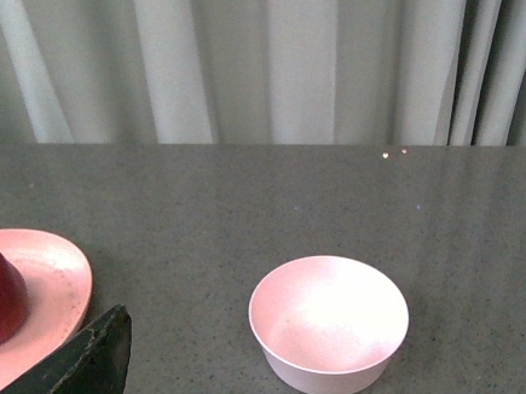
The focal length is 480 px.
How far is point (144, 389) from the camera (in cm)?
36.7
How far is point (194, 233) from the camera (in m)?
0.541
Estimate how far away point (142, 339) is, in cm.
41.0
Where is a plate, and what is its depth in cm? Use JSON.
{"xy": [55, 279], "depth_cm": 46.7}
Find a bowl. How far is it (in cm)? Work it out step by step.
Position in the image: (329, 325)
Opposite edges: (264, 278), (387, 366)
Apparent size = √((387 − 264)² + (366 − 278)²) = 151 px
True size ≈ 12.5 cm
Depth = focal length × true size ÷ apparent size = 480 × 12.5 ÷ 151 = 39.7 cm
